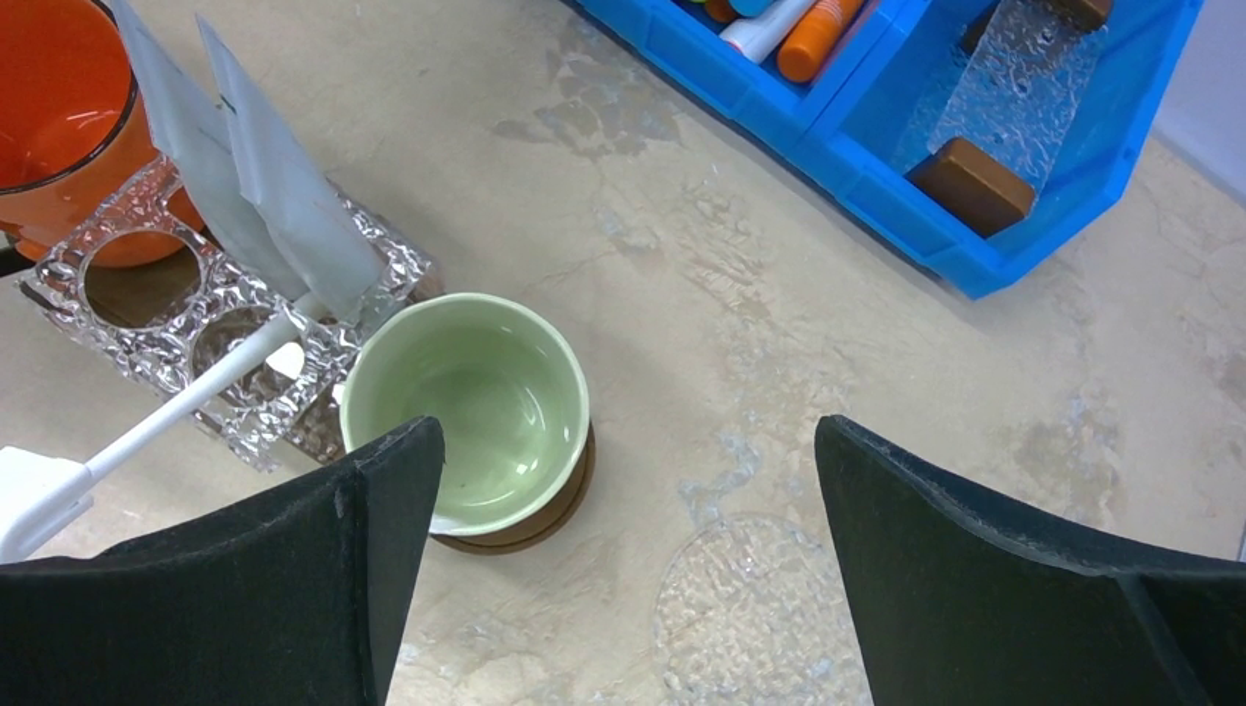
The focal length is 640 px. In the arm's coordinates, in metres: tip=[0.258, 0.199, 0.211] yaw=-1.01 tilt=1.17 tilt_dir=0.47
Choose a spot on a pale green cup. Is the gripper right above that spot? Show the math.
Pale green cup: pixel (469, 364)
Going straight down, the gripper lands at: (578, 467)
Gap right in the image ≈ -0.044 m
Gap up in the image ≈ 0.055 m
Image right, in the arm's axes = (cos(yaw), sin(yaw)) = (cos(-1.01), sin(-1.01)) = (0.532, -0.847)
Image up, in the arm's axes = (-sin(yaw), cos(yaw)) = (0.847, 0.532)
Move = gap right · image right + gap up · image up = -0.044 · (0.532, -0.847) + 0.055 · (0.847, 0.532) = (0.023, 0.067) m
Target = tip + move = (0.258, 0.199) + (0.023, 0.067) = (0.281, 0.266) m
Distance to move = √(0.023² + 0.067²) = 0.071 m
Lined up (within 0.02 m)? 0.071 ≥ 0.02, so no
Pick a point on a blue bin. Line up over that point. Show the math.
Blue bin: pixel (832, 124)
Going straight down, the gripper lands at: (578, 467)
Gap right in the image ≈ 0.146 m
Gap up in the image ≈ 0.199 m
Image right, in the arm's axes = (cos(yaw), sin(yaw)) = (cos(-1.01), sin(-1.01)) = (0.532, -0.847)
Image up, in the arm's axes = (-sin(yaw), cos(yaw)) = (0.847, 0.532)
Move = gap right · image right + gap up · image up = 0.146 · (0.532, -0.847) + 0.199 · (0.847, 0.532) = (0.246, -0.018) m
Target = tip + move = (0.258, 0.199) + (0.246, -0.018) = (0.504, 0.181) m
Distance to move = √(0.246² + (-0.018)²) = 0.247 m
Already lined up (within 0.02 m)? 0.247 ≥ 0.02, so no
